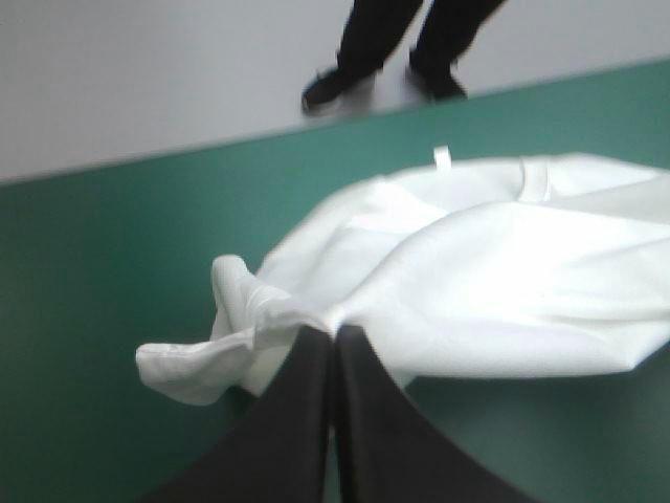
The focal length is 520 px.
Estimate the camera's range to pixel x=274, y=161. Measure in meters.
0.507 m.
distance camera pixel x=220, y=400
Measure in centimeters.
Around 39.1 cm.
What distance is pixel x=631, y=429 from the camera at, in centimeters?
Pixel x=631, y=429 sits about 40.1 cm away.
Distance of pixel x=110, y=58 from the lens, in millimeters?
Its depth is about 1599 mm.
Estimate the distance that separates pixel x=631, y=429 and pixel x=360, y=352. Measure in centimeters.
Just about 39.8 cm.
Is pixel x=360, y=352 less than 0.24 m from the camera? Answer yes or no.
Yes
